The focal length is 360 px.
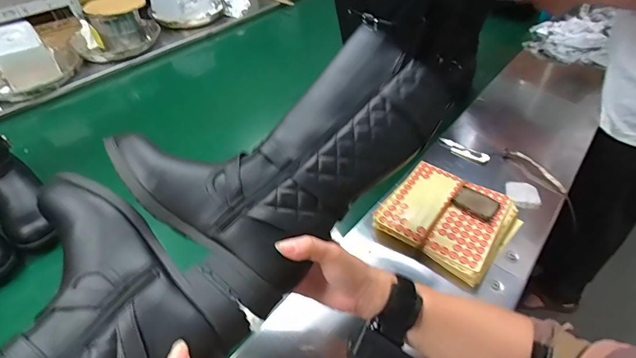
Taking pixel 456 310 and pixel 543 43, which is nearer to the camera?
pixel 456 310

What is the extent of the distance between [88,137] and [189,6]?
50.9 centimetres

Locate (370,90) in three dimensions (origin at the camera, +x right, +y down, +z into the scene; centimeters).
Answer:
(6.4, -10.7, 43.4)

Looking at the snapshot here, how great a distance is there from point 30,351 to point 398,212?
1.481 feet

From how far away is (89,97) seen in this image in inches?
43.27

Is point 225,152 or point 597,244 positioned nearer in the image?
point 597,244

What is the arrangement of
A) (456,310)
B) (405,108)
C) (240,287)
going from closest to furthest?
(240,287), (456,310), (405,108)

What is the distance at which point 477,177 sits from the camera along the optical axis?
68.6 centimetres

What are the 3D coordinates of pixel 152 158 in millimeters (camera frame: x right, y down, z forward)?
(-171, -22, 381)

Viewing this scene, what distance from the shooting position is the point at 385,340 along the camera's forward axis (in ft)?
1.229

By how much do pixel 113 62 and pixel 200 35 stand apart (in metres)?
0.283

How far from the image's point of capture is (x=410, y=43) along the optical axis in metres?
0.546

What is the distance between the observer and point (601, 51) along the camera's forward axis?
1.018 m

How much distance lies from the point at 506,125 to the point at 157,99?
108.8 cm

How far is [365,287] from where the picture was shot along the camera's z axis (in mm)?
375

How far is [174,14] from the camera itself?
45.82 inches

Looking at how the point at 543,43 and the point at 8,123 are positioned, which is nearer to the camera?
the point at 8,123

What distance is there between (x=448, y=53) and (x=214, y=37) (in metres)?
0.798

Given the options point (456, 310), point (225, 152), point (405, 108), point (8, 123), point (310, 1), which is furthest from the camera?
point (225, 152)

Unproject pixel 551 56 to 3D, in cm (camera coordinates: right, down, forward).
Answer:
(67.6, -35.5, 102.0)

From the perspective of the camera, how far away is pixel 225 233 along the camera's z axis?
0.354 meters

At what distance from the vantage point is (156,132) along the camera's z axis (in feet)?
4.090

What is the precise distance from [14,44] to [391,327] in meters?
1.036
